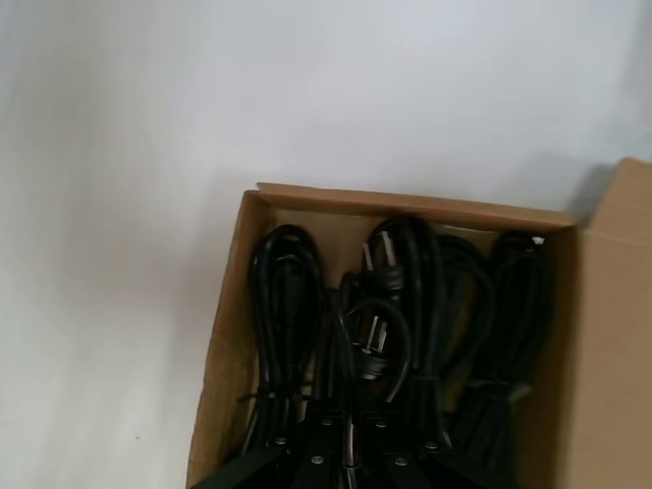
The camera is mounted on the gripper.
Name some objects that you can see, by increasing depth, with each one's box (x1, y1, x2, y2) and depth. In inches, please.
brown cardboard box: [187, 160, 652, 489], 8.2 in
black power cord: [452, 232, 553, 481], 9.2 in
black power cord: [365, 216, 496, 451], 9.2 in
black power cord: [241, 225, 324, 453], 9.9 in

